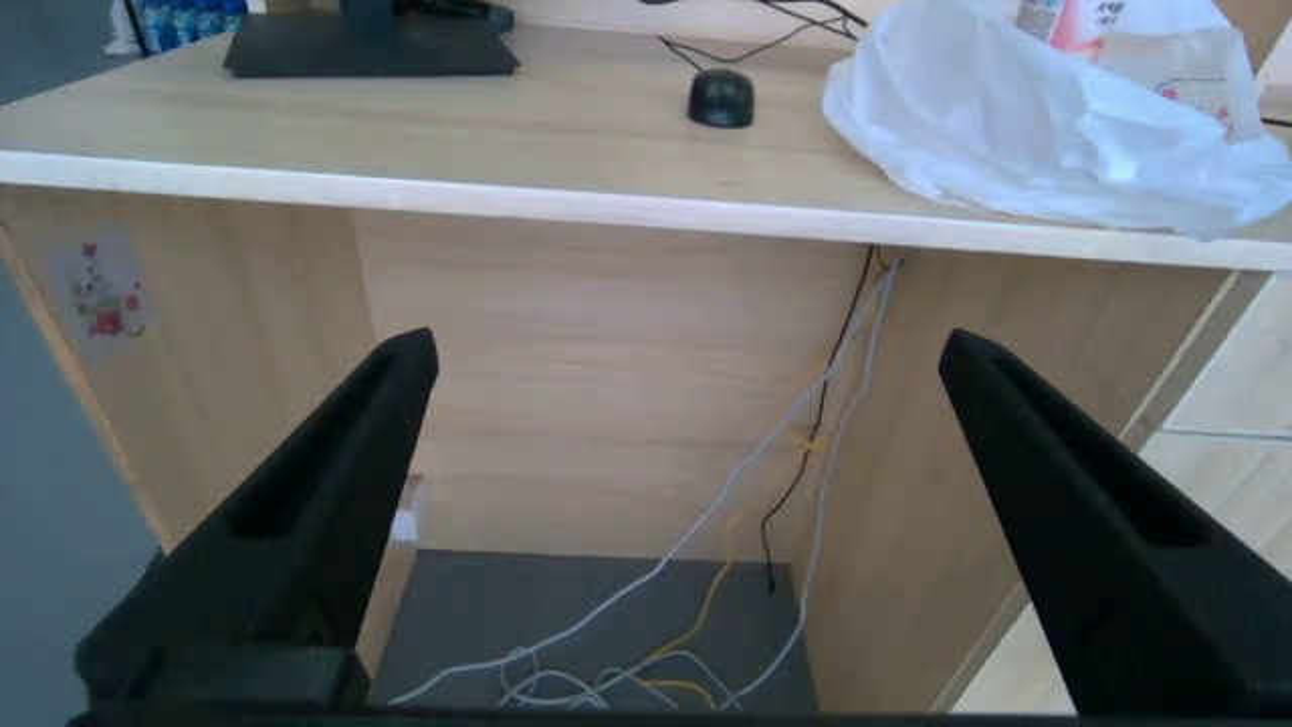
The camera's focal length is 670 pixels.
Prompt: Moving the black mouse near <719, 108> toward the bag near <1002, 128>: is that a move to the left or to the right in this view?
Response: right

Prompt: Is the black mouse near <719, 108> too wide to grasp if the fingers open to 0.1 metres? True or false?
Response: false

